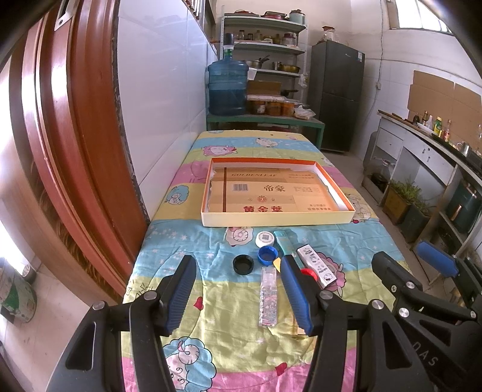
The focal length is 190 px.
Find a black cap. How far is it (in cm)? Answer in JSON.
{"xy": [243, 264], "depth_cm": 26.2}
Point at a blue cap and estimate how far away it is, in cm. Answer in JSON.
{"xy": [267, 253], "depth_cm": 28.2}
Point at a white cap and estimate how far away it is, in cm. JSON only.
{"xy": [265, 238], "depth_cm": 29.3}
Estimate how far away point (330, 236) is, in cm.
31.1
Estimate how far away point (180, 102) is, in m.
0.499
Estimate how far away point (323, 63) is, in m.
1.419
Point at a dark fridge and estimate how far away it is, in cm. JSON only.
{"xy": [327, 82], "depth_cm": 154.8}
